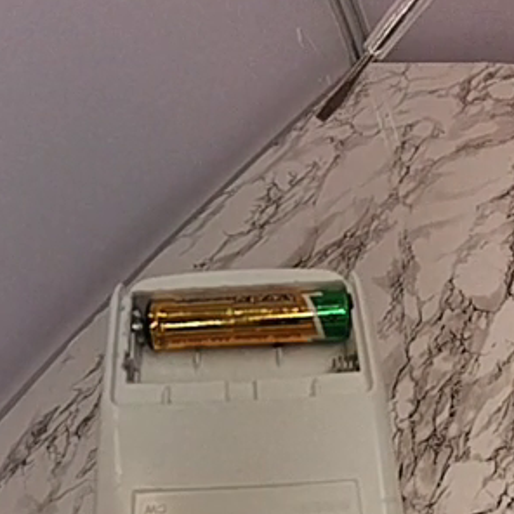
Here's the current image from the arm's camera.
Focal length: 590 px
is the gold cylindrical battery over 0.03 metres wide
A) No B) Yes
A) No

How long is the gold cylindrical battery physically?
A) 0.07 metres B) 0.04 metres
B) 0.04 metres

